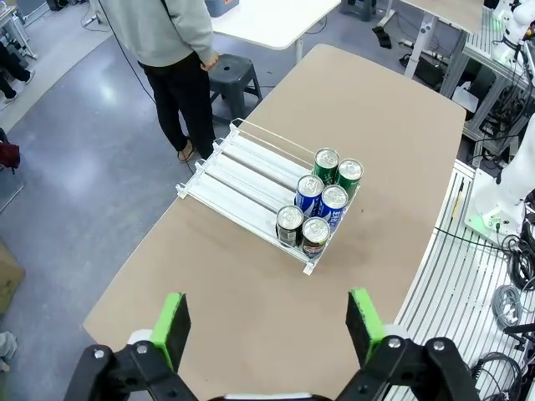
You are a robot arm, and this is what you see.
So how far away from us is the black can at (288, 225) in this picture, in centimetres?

56.4

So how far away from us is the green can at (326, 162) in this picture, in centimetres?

60.2

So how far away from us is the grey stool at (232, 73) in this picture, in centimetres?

162.7

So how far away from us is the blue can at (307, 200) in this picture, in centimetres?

58.3

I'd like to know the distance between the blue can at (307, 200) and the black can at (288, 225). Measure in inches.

2.5

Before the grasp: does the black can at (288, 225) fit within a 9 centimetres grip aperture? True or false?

True

